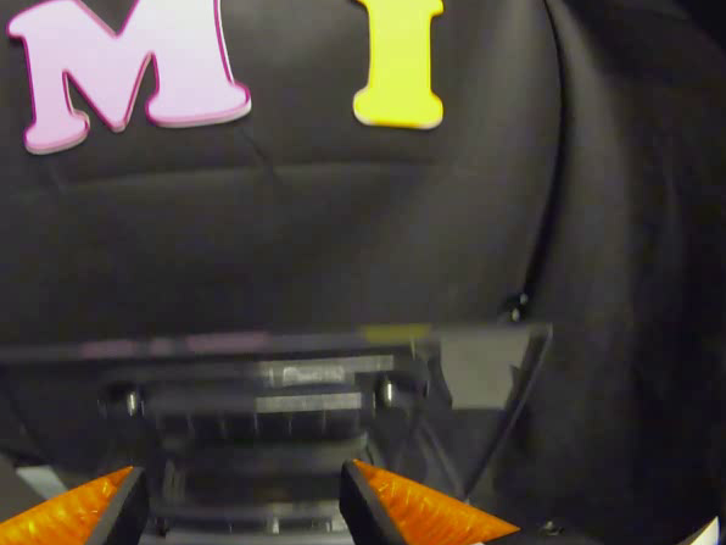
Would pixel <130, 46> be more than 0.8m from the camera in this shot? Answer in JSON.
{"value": false}
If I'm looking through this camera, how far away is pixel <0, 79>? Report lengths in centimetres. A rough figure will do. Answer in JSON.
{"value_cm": 35}
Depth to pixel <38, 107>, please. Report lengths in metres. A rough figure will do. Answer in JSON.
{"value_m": 0.40}
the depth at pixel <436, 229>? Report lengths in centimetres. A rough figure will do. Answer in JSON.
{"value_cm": 73}
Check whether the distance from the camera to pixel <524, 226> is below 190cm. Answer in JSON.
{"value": true}
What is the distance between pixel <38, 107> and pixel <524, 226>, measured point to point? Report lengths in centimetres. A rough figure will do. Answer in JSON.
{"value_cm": 91}
